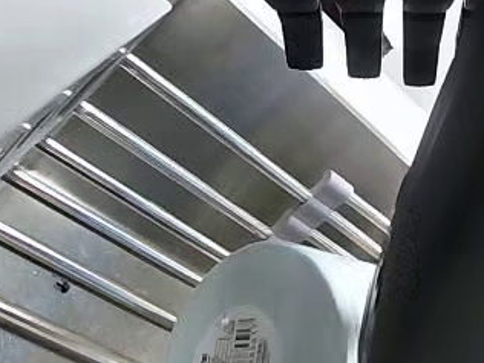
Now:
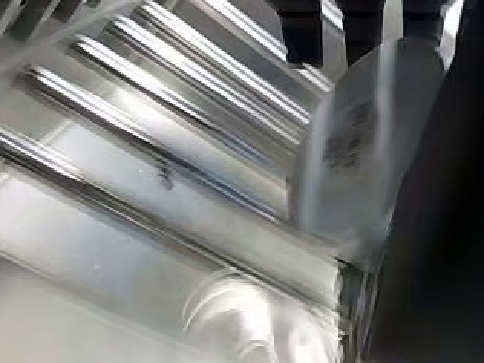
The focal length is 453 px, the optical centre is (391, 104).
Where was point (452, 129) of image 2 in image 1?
on the gripper
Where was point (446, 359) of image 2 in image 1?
on the gripper
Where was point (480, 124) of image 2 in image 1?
on the gripper
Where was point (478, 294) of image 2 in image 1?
on the gripper
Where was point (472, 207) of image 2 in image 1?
on the gripper
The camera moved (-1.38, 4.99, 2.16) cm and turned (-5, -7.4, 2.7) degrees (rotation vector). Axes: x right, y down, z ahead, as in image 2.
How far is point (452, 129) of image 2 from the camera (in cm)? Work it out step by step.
In image 1: it moves with the camera, so can't triangulate
Estimated depth ≈ 6.1 cm
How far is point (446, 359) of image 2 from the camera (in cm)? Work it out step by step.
In image 1: it moves with the camera, so can't triangulate
Estimated depth ≈ 7.7 cm
